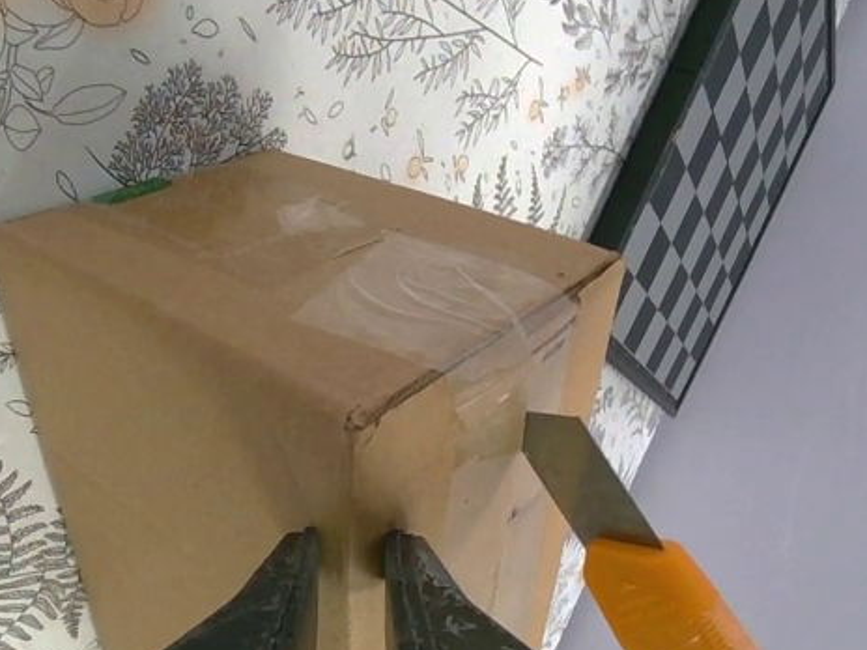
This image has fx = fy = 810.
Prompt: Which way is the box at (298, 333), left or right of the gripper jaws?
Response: left

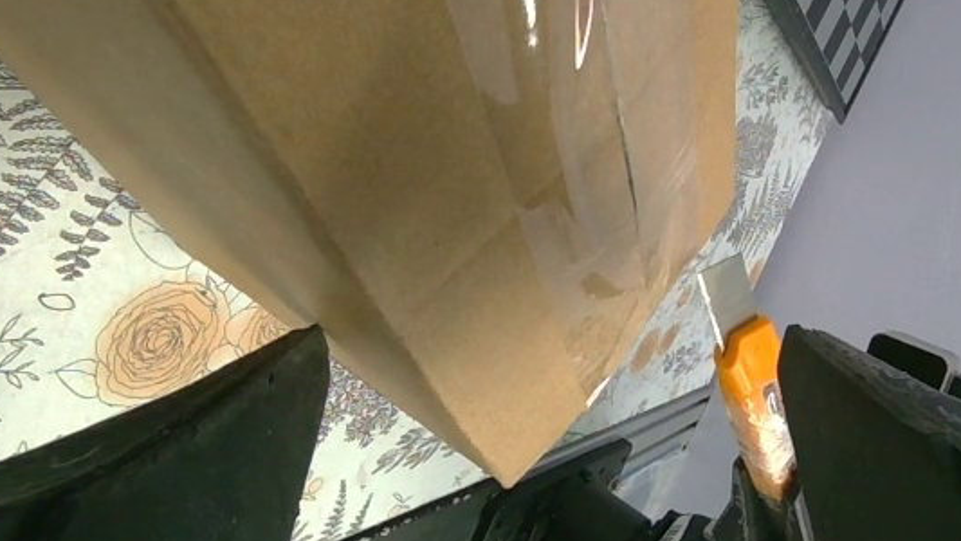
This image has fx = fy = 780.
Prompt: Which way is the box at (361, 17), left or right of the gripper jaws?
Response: left

